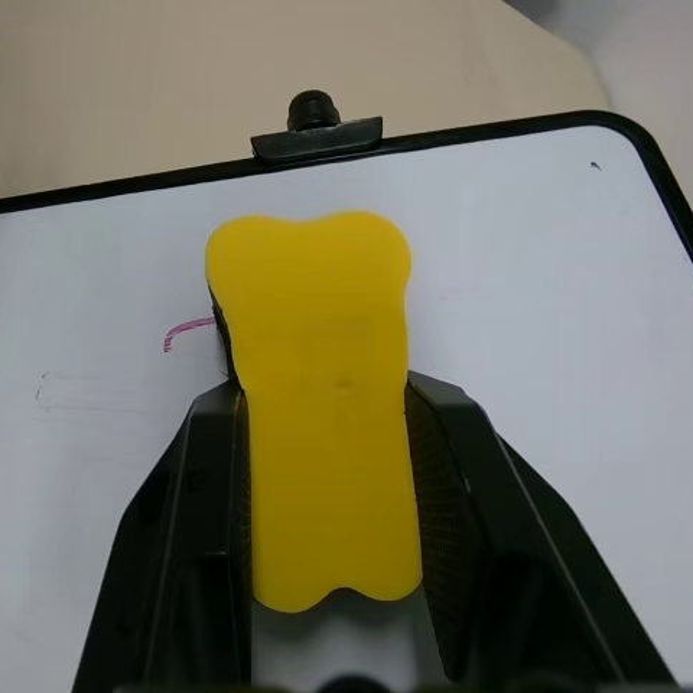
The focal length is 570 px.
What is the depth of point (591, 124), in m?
0.13
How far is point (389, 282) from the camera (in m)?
0.10
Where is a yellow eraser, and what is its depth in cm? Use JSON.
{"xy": [308, 292], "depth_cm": 9.9}
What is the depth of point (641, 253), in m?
0.12
